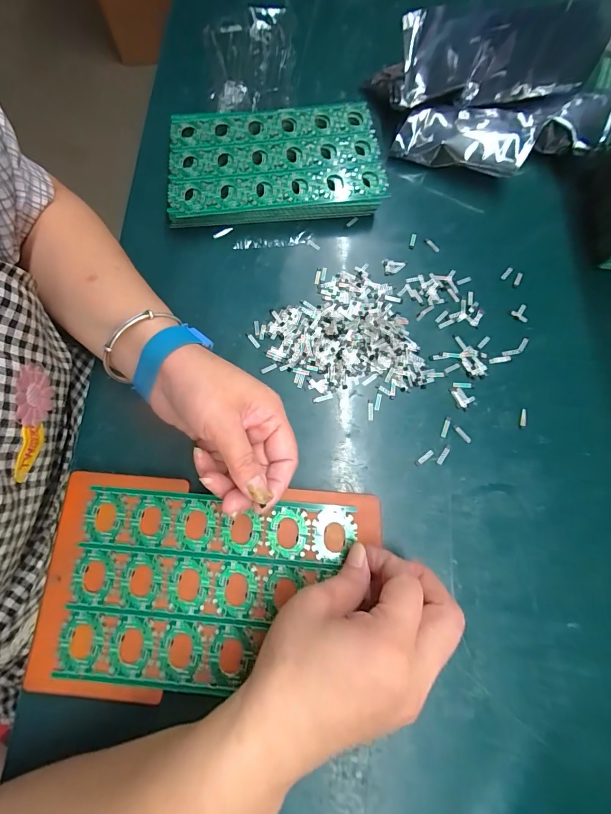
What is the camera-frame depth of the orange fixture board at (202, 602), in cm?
26.1
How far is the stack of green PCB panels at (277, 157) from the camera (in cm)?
37.5
